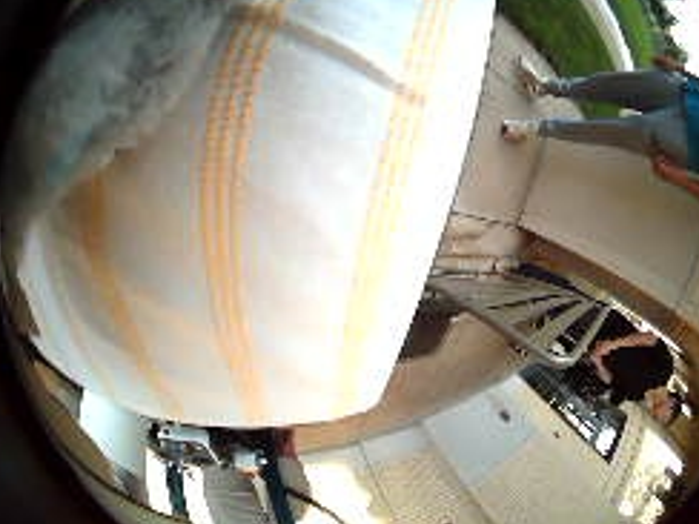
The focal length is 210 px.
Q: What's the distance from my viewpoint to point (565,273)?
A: 105.1 cm
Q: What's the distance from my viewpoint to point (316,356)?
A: 11.9 cm
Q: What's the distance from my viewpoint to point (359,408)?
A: 16.6 cm
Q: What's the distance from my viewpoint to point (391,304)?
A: 11.5 cm
